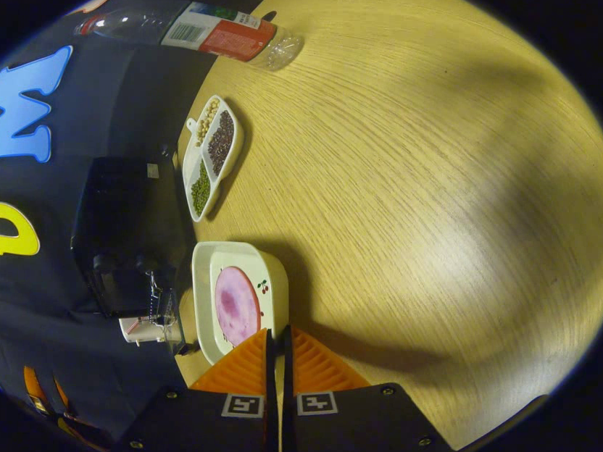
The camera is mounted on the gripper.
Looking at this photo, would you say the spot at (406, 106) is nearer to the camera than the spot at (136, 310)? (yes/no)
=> yes
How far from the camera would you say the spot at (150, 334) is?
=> around 49.6 centimetres
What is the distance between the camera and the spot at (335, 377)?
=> around 7.9 centimetres
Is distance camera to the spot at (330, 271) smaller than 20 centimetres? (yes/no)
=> yes
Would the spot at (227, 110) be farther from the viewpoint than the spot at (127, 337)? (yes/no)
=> no
